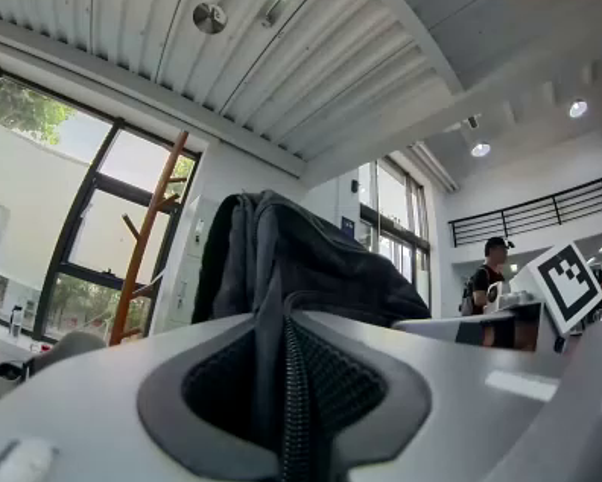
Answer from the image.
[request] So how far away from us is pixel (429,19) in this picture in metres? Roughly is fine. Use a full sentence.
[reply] Measured from the camera, pixel (429,19) is 1.0m away.
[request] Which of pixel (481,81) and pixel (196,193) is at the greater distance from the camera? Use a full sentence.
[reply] In terms of distance to the camera, between pixel (481,81) and pixel (196,193) the larger belongs to pixel (196,193).
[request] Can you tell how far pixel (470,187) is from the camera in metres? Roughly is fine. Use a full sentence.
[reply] In camera coordinates, pixel (470,187) has a depth of 6.0m.
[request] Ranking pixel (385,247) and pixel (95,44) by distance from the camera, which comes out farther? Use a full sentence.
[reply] As for pixel (385,247) and pixel (95,44), the farther away is pixel (385,247).
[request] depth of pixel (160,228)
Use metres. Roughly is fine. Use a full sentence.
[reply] The estimated depth of pixel (160,228) from the camera is 2.0m.
